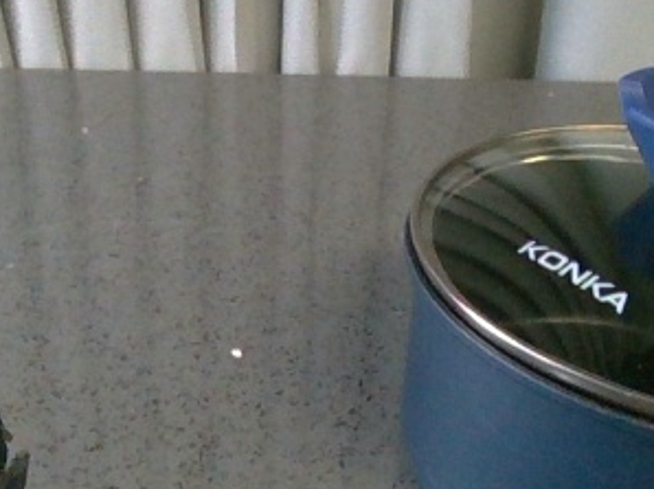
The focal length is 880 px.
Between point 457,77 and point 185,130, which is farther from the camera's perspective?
point 457,77

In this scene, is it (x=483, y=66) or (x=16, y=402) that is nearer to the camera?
(x=16, y=402)

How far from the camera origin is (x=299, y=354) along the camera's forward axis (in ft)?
1.199

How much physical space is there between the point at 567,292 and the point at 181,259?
0.754ft

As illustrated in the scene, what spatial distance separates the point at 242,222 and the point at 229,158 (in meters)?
0.081

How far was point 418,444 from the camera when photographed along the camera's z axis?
0.294m

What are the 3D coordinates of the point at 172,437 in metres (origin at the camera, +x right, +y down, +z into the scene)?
(-0.056, 0.070, 0.317)

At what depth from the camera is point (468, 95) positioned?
0.641m

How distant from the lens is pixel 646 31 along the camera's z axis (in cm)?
65.4

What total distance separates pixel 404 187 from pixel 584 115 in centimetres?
18.2

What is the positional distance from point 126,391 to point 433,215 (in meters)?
0.141

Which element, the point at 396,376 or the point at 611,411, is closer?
the point at 611,411

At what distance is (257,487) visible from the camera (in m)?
0.297

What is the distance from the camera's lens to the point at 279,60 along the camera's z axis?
0.670 metres

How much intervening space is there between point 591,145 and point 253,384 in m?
0.158

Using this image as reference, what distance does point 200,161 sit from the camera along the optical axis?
52.7cm

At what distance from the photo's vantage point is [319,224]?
46.4cm

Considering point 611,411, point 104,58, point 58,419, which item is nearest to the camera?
point 611,411

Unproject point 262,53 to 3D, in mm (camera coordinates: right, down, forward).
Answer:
(-49, -144, 659)

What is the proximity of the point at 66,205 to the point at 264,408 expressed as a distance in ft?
0.663

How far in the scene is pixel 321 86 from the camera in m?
0.645

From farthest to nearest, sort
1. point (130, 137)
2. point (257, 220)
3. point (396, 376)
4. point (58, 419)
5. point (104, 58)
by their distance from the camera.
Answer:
point (104, 58) → point (130, 137) → point (257, 220) → point (396, 376) → point (58, 419)

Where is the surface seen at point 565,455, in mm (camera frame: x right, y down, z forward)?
(60, 53, 224)
